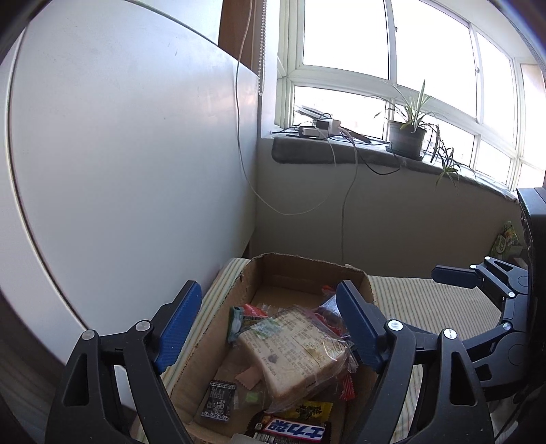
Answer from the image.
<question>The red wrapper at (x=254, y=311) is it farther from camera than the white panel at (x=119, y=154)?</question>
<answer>Yes</answer>
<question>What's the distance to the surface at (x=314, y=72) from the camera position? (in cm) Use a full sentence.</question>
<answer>The distance between the lens and the surface at (x=314, y=72) is 102.1 cm.</answer>
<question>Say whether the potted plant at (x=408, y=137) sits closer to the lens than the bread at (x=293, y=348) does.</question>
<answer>No</answer>
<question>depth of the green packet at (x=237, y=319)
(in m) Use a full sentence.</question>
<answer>Seen from the camera, the green packet at (x=237, y=319) lies at a depth of 0.232 m.</answer>
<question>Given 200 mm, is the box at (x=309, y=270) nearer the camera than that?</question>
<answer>No</answer>
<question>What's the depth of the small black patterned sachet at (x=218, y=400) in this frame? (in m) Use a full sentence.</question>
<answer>The small black patterned sachet at (x=218, y=400) sits 0.152 m from the camera.</answer>
